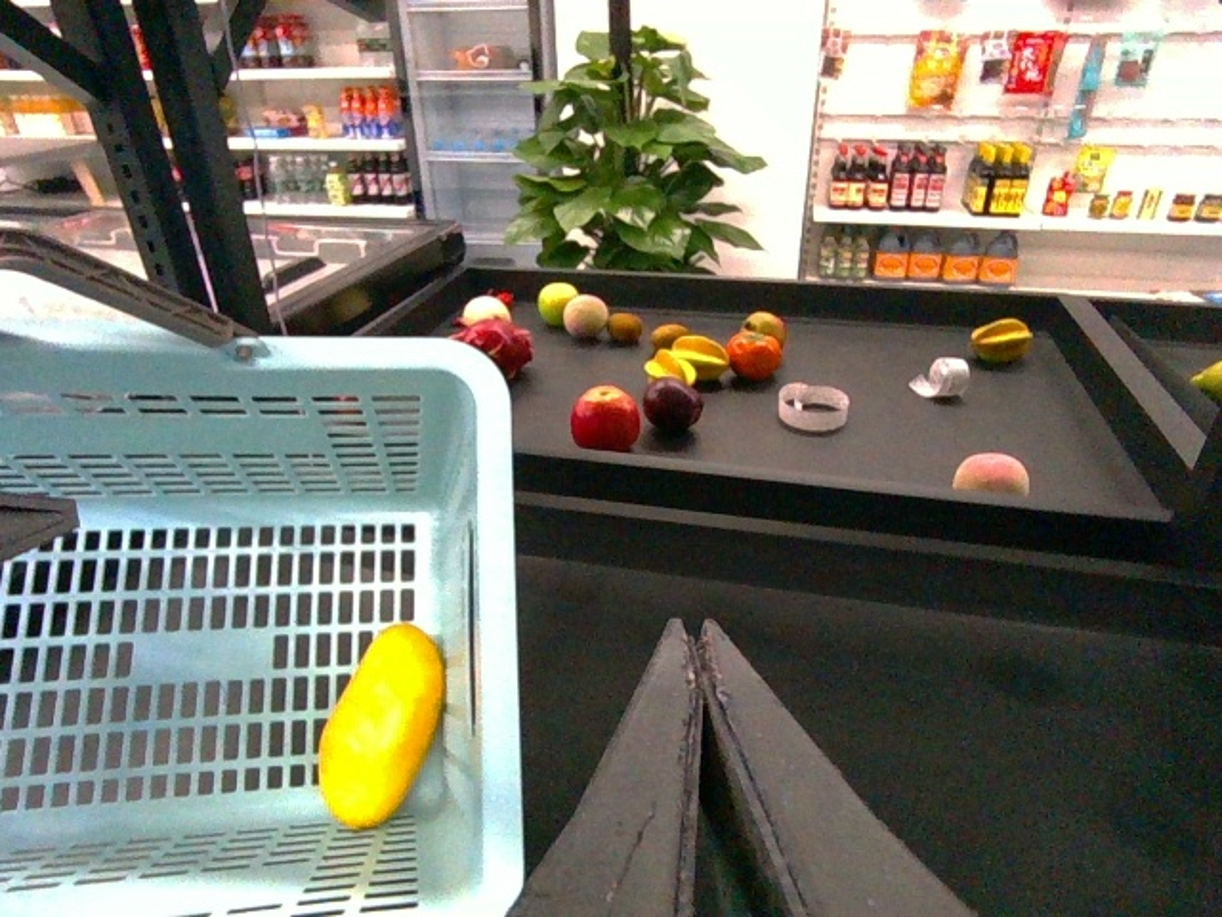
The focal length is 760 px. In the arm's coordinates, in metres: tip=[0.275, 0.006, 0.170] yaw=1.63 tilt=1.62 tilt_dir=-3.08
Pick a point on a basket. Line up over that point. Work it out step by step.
Basket: at (485, 574)
Spot straight below the gripper: (671, 638)
Gap right in the picture: about -0.072 m
Gap up in the picture: about 0.216 m
Picture right, in the arm's axes = (cos(yaw), sin(yaw)) = (cos(1.63), sin(1.63)) = (-0.059, 0.998)
Picture up, in the arm's axes = (-sin(yaw), cos(yaw)) = (-0.998, -0.059)
Move = gap right * picture right + gap up * picture up = -0.072 * (-0.059, 0.998) + 0.216 * (-0.998, -0.059) = (-0.211, -0.085) m
Target = tip + move = (0.275, 0.006) + (-0.211, -0.085) = (0.064, -0.079) m
Length of the move = sqrt((-0.211)^2 + (-0.085)^2) = 0.227 m
Lined up to begin with (within 0.02 m)? 0.227 >= 0.02, so no
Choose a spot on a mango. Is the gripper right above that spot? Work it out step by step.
Mango: at (382, 728)
Spot straight below the gripper: (671, 638)
Gap right in the picture: about -0.154 m
Gap up in the picture: about 0.251 m, ignoring height (the point only appears below the landing spot because of the viewpoint)
Picture right, in the arm's axes = (cos(yaw), sin(yaw)) = (cos(1.63), sin(1.63)) = (-0.059, 0.998)
Picture up, in the arm's axes = (-sin(yaw), cos(yaw)) = (-0.998, -0.059)
Move = gap right * picture right + gap up * picture up = -0.154 * (-0.059, 0.998) + 0.251 * (-0.998, -0.059) = (-0.241, -0.169) m
Target = tip + move = (0.275, 0.006) + (-0.241, -0.169) = (0.034, -0.163) m
Length of the move = sqrt((-0.241)^2 + (-0.169)^2) = 0.294 m
Lined up (within 0.02 m)? 0.294 >= 0.02, so no
